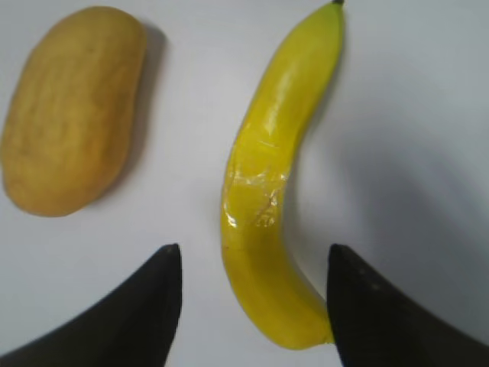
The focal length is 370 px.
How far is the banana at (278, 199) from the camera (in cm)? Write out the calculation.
True span: about 15.2 cm
Edge pixels: (274, 342), (284, 40)
Apparent span = sqrt((284 - 274)^2 + (342 - 40)^2) = 302 px
Distance = focal length * true span / apparent span = 370 * 15.2 / 302 = 18.6 cm
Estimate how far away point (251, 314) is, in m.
0.191
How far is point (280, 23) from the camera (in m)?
0.211
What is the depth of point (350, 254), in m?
0.110
